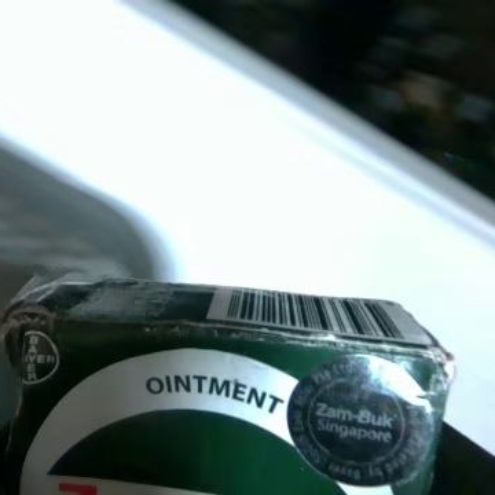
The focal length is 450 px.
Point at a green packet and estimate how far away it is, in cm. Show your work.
Pixel: (208, 389)
Endpoints: (22, 386), (448, 386)
Span in the image = 448 − 22 = 426 px
Actual span ≈ 6.1 cm
Distance from the camera = focal length × actual span ÷ span in the image = 450 × 6.1 ÷ 426 = 6.4 cm
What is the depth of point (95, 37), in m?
0.401
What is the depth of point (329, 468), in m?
0.062
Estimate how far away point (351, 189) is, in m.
0.480
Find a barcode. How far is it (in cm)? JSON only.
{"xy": [355, 316], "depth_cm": 7.1}
